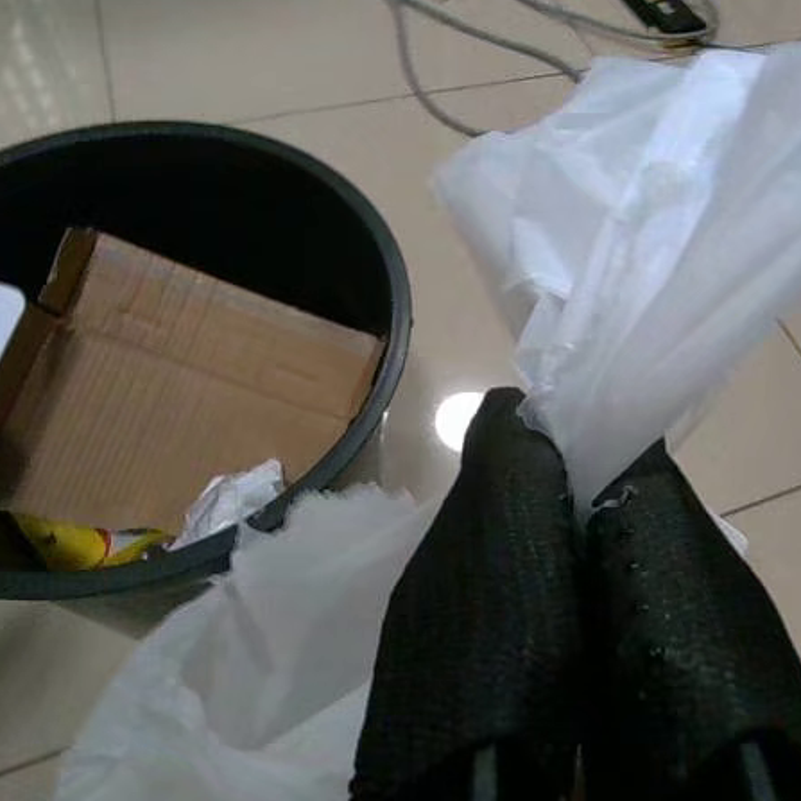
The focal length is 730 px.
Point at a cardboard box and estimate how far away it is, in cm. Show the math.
Position in the image: (94, 402)
Opposite edges: (98, 526), (194, 271)
Size in pixels = sqrt((194 - 98)^2 + (526 - 271)^2) = 272 px
Physical size: about 14.8 cm
Distance from the camera = focal length * physical size / size in pixels = 730 * 14.8 / 272 = 39.7 cm
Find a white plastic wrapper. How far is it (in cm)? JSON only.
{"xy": [645, 226], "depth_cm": 8.6}
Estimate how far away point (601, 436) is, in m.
0.077
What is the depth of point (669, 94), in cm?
9.4
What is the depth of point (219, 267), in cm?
46.7
